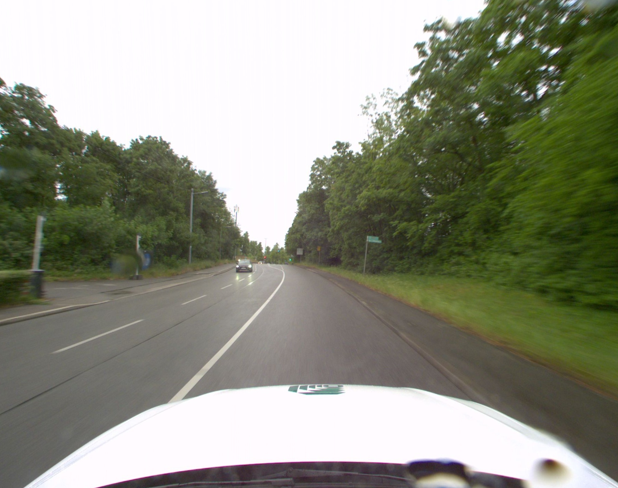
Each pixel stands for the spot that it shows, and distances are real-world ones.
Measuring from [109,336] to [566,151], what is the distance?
30.7 ft

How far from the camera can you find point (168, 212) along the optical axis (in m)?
36.2

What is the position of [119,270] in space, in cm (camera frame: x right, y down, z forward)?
(-1327, 187, 2365)

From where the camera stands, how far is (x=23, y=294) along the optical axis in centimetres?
1077

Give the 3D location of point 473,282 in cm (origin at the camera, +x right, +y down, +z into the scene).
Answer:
(673, 157, 1370)

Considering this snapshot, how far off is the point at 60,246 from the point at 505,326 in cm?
2482

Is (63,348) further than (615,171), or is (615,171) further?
(615,171)

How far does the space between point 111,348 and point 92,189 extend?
2549 cm

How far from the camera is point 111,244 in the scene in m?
24.0

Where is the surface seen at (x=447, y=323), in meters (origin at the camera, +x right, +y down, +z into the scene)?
(3.06, 1.73, 7.34)

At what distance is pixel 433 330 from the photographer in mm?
6663

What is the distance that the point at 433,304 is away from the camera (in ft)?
28.8

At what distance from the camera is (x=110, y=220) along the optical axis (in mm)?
23350

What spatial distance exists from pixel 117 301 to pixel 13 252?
38.0 feet

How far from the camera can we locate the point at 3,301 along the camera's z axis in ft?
32.4

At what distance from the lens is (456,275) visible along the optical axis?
16.1 m

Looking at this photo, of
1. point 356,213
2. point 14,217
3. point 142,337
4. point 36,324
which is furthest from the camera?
point 356,213

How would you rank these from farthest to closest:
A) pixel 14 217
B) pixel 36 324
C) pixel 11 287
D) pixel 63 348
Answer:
pixel 14 217
pixel 11 287
pixel 36 324
pixel 63 348

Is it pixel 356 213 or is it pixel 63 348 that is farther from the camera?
pixel 356 213

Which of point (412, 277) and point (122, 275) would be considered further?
point (122, 275)

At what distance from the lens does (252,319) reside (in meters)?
8.43

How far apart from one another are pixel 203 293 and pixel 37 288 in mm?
5773

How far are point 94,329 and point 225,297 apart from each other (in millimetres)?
6096
